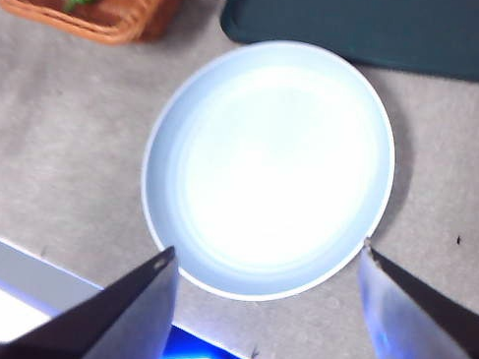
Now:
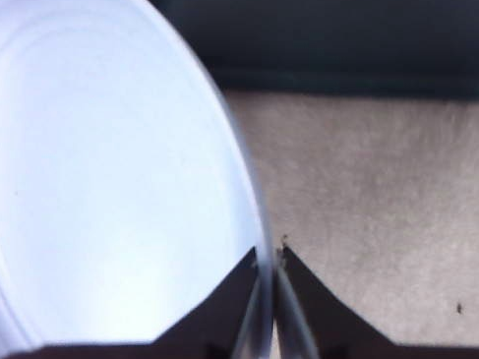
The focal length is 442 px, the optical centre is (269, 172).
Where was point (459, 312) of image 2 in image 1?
[458, 243]
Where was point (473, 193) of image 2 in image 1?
out of view
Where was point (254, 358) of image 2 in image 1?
on the gripper
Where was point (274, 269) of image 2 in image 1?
on the gripper
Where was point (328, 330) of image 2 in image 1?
on the gripper
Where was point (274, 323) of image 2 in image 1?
on the gripper
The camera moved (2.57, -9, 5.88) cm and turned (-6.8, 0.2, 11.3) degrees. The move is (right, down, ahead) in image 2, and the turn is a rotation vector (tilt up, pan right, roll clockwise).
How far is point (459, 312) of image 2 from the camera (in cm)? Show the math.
In image 1: (458, 243)
Lens distortion: small
With the camera's turn undone = (458, 243) rotated by (6.8, -0.2, -11.3) degrees = (460, 152)
Shift in y = 152 − 312 = -160 px
Pixels from centre = 152 − 172 = -20 px
Depth = (focal length × move down − pixels from centre × move ahead) / shift = (442 × (-9) − (-20) × 5.88) / (-160) = (-3978 − (-117.6)) / (-160) = -3860.4 / (-160) = 24.1 cm
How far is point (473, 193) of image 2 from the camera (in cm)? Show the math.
In image 1: out of view, so can't triangulate
Depth by eye ≈ 24.4 cm
